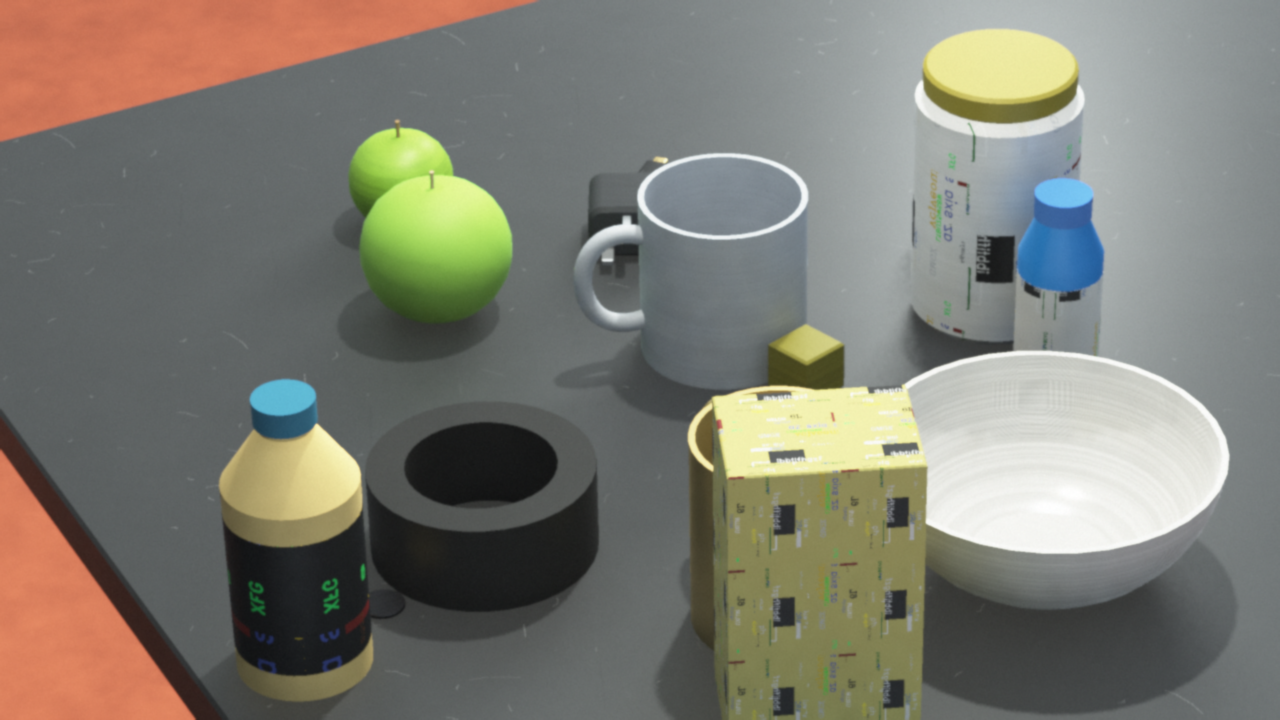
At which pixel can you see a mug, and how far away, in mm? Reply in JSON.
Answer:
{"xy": [708, 279], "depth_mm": 1922}

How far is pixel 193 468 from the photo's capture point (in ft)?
6.247

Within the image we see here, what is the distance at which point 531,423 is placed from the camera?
1.847 meters

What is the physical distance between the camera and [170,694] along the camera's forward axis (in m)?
2.787

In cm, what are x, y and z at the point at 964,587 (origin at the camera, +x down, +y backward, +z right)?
(10.9, -176.3, 15.5)

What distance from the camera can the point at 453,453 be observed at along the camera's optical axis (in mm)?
1855

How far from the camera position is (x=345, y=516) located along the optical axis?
1.697 meters

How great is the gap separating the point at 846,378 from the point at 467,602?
28.2 cm

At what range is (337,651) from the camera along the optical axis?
172.9 centimetres

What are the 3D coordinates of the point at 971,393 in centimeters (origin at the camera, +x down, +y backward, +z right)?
(1.7, -185.9, 16.7)

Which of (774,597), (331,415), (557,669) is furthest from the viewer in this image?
(331,415)

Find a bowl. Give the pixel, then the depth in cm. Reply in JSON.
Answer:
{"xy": [1061, 476], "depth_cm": 186.0}

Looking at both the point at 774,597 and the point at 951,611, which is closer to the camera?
the point at 774,597

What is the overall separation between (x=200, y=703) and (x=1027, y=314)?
1.583 ft

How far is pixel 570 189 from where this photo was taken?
7.022 feet

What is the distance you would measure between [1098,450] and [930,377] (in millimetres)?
94

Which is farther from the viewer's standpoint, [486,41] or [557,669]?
[486,41]

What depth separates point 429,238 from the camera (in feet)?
6.465

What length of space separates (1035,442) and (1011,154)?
159mm
